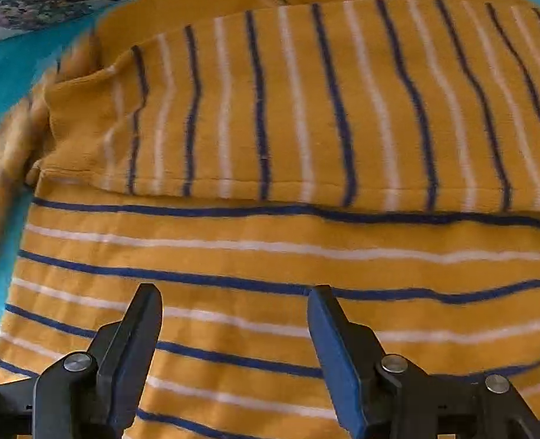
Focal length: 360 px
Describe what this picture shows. A mustard-yellow striped piece of clothing with navy and pale stripes lies partly folded on a teal surface, seen from above a gripper.
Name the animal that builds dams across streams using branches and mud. The beaver
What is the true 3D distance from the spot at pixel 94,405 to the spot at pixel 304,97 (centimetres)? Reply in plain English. The distance of the spot at pixel 94,405 from the spot at pixel 304,97 is about 18.0 centimeters.
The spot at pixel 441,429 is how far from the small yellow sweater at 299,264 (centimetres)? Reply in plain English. The real-world distance between the small yellow sweater at 299,264 and the spot at pixel 441,429 is approximately 11.4 centimeters.
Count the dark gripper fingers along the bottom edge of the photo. There are two dark gripper fingers.
